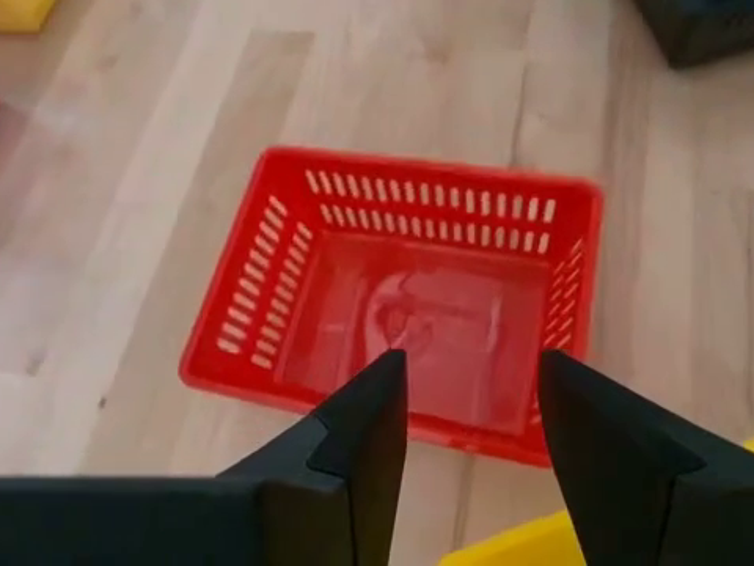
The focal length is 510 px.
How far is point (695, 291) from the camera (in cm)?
24.8
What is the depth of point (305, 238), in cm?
27.1
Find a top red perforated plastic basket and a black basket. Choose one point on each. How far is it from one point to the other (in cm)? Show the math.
Top red perforated plastic basket: at (424, 258), depth ≈ 27.0 cm
Black basket: at (707, 30), depth ≈ 27.3 cm
Gap in the image plane ≈ 19.8 cm
Depth gap = 27.3 - 27.0 = 0.3 cm
Distance = sqrt(gap in the image plane^2 + depth gap^2) = sqrt(19.8^2 + 0.3^2) = 19.8 cm
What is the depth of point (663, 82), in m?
0.298
